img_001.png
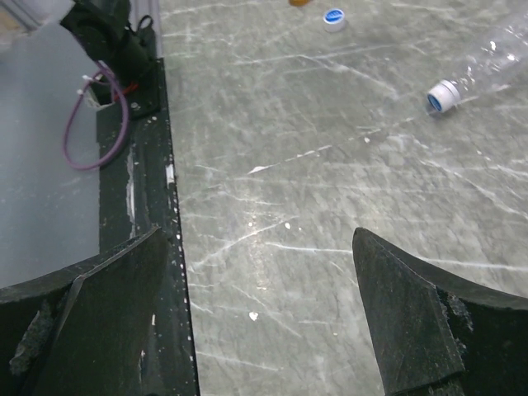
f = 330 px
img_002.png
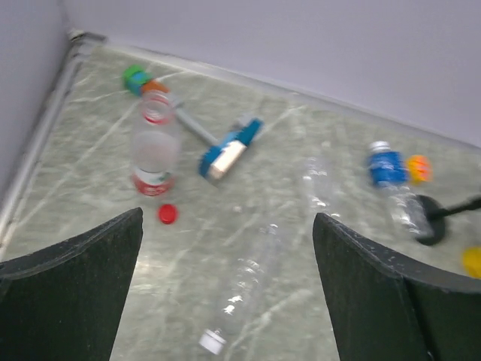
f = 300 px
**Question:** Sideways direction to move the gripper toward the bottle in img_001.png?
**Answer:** right

